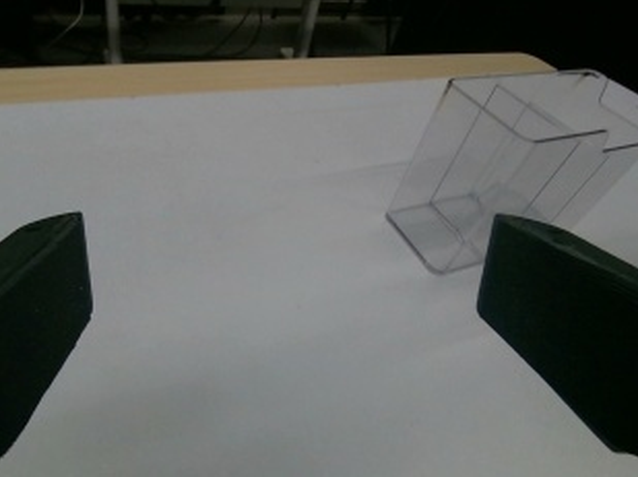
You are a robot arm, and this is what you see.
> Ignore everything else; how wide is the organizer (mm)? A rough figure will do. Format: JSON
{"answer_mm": 167}
